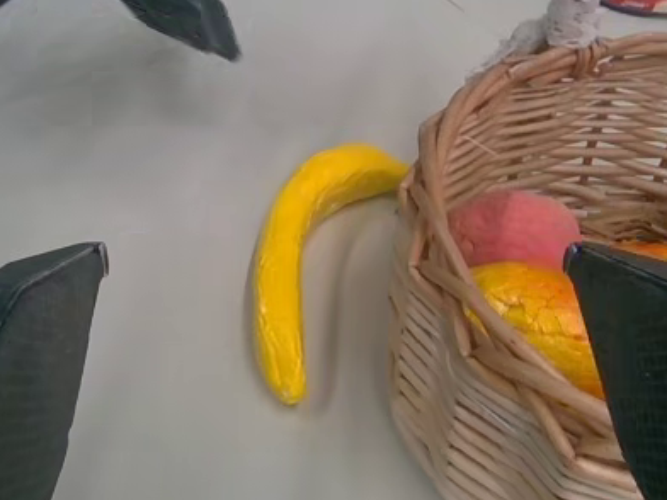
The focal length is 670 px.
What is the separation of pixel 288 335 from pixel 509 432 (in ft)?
0.336

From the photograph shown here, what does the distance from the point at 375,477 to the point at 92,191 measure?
0.670ft

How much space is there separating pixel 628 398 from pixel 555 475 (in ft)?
0.294

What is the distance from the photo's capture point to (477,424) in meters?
0.189

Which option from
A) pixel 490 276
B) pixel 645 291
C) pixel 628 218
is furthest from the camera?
pixel 628 218

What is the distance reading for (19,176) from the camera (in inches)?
13.85

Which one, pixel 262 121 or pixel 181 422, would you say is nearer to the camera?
pixel 181 422

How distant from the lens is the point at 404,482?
0.239m

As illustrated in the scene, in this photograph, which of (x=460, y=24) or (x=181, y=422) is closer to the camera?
(x=181, y=422)

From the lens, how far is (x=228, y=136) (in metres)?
0.372

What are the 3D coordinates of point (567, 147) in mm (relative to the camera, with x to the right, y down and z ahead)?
(100, -45, 291)

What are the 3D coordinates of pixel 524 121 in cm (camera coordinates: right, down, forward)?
(7.6, -5.2, 26.9)

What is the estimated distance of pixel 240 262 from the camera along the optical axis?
0.312 meters

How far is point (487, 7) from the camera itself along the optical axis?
495 millimetres

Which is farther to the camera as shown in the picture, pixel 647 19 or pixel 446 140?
pixel 647 19

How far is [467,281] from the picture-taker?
177 mm

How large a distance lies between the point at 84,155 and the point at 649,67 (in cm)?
27.9

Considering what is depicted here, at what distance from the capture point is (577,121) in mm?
283

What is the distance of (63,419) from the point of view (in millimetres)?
83

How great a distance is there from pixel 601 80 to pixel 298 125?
0.168m

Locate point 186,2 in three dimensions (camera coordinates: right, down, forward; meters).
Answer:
(-0.063, -0.107, 0.280)

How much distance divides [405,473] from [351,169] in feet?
0.447

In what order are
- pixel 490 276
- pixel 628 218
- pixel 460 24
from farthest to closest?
pixel 460 24
pixel 628 218
pixel 490 276
